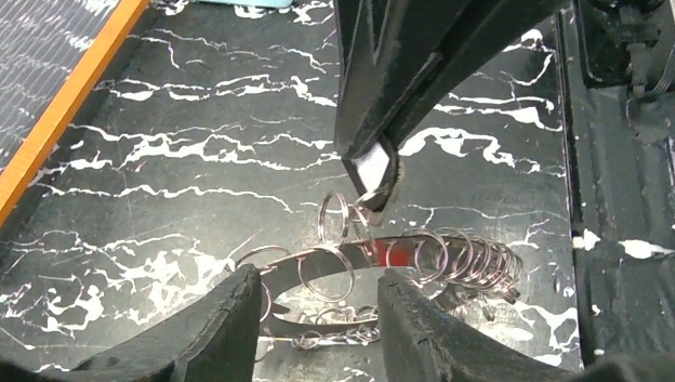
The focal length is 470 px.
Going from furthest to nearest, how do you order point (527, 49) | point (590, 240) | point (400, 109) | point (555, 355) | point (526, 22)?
point (527, 49)
point (590, 240)
point (555, 355)
point (400, 109)
point (526, 22)

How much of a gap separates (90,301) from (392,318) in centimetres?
27.5

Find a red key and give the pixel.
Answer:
[397,258]

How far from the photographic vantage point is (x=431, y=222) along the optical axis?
322 mm

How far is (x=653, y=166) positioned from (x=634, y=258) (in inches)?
2.89

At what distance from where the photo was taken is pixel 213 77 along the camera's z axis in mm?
398

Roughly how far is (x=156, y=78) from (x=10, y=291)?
0.664 feet

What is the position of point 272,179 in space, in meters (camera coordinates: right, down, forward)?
(-0.049, -0.008, 0.347)

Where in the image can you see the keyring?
[371,242]

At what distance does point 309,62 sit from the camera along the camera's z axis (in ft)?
1.304

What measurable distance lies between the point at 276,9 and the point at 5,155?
0.856 ft

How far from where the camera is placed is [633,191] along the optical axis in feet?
1.064

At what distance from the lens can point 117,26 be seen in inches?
15.98

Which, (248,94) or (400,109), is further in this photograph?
(248,94)

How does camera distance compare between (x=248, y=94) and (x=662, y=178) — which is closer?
(x=662, y=178)

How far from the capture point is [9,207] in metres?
0.332

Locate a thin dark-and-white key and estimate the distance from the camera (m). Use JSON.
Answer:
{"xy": [373, 173], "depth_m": 0.145}

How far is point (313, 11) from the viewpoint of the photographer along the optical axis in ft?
1.393

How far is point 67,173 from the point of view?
36.4 centimetres

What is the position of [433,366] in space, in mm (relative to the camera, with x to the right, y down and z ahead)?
(15, 28, 73)
